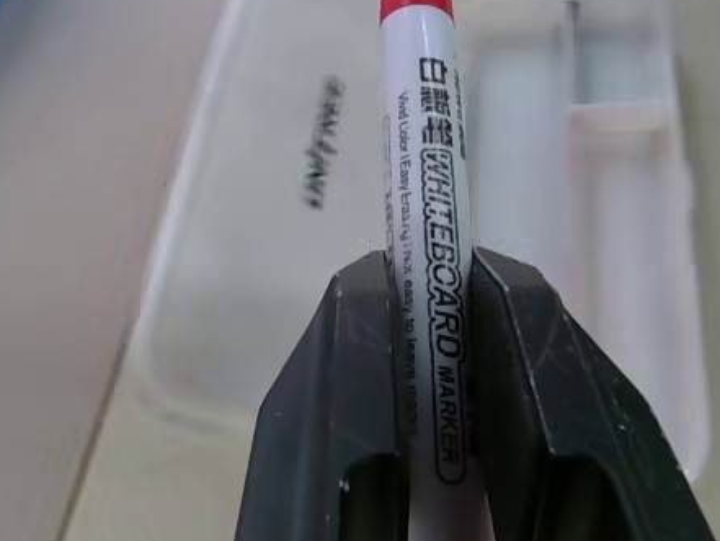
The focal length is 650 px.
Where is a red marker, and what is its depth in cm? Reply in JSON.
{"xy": [425, 133], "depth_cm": 9.6}
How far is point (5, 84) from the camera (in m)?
0.358
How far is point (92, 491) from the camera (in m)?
0.240
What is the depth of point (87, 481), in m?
0.242
